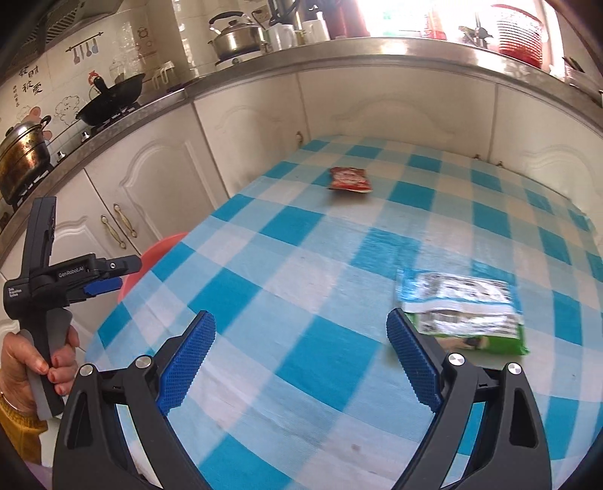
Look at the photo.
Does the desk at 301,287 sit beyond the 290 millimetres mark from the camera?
no

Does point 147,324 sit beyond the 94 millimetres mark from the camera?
yes

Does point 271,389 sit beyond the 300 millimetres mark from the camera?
no

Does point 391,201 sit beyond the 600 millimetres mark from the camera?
no

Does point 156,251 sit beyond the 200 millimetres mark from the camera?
yes

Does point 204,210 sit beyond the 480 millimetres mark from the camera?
yes

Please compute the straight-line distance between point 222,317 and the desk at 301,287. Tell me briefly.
roughly 75 millimetres

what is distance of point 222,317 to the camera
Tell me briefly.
Somewhere near 187 millimetres.

